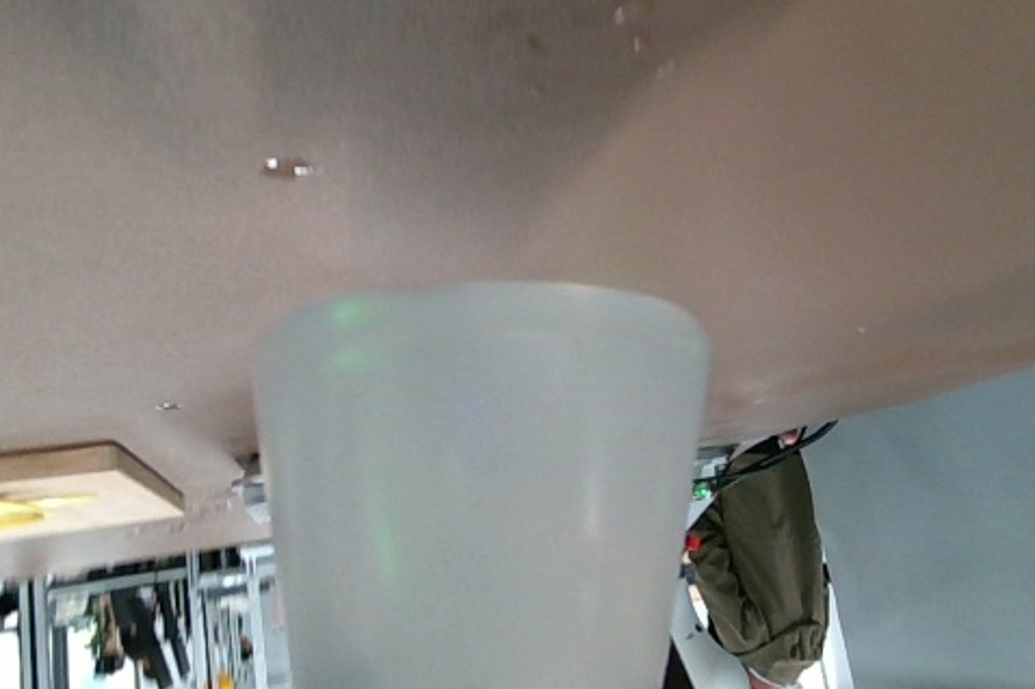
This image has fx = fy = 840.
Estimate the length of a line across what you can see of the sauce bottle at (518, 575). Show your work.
Actual span ≈ 5.6 cm
Edge pixels: (278, 575), (676, 575)
Span in the image = 676 − 278 = 398 px
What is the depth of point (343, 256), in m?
0.258
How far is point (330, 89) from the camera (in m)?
0.166
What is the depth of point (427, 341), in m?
0.103
